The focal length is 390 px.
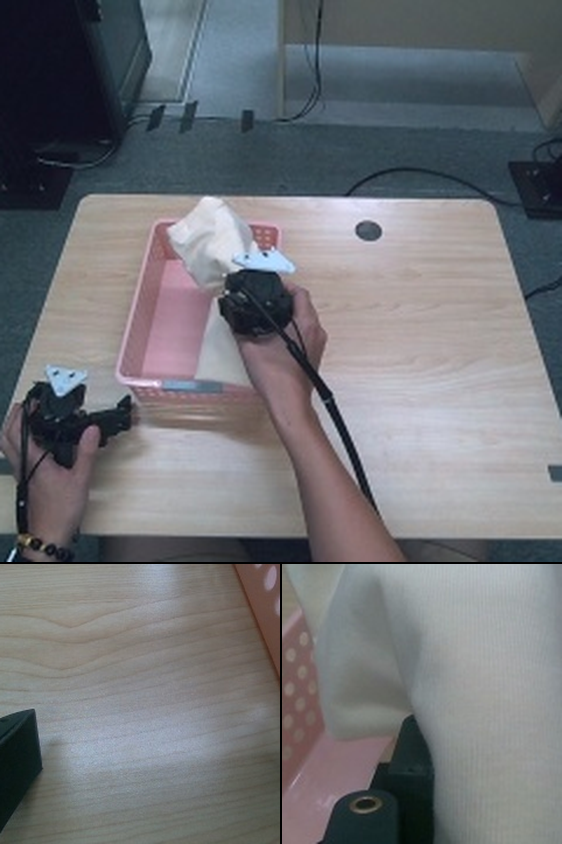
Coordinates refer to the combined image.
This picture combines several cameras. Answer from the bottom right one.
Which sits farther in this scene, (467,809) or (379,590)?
(379,590)

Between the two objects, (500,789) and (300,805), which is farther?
(300,805)

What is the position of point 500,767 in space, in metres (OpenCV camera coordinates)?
(0.014, 0.011, 0.068)

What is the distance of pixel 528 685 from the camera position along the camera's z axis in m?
0.072

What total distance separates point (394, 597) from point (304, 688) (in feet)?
0.643

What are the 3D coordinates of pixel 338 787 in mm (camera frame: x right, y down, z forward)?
(-55, 56, 264)

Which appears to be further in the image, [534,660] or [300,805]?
[300,805]

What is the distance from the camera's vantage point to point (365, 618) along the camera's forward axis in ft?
0.325

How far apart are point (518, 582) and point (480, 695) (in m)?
0.025

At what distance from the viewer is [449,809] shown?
0.072 meters

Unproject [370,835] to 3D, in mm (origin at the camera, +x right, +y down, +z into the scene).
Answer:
(-8, 21, 63)

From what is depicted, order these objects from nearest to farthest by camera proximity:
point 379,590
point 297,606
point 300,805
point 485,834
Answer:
point 485,834, point 379,590, point 300,805, point 297,606

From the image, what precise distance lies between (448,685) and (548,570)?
0.034 m

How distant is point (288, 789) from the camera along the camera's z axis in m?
0.270

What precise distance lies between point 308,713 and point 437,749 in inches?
8.45

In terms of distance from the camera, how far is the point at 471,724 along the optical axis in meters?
0.072

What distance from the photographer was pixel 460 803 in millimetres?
70

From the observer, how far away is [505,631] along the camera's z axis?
75mm

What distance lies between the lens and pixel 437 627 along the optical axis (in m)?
0.079

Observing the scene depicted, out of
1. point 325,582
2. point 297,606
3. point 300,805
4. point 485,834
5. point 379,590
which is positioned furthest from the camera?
point 297,606

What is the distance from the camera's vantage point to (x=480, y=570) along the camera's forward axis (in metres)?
0.080

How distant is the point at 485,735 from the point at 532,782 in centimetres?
1.2
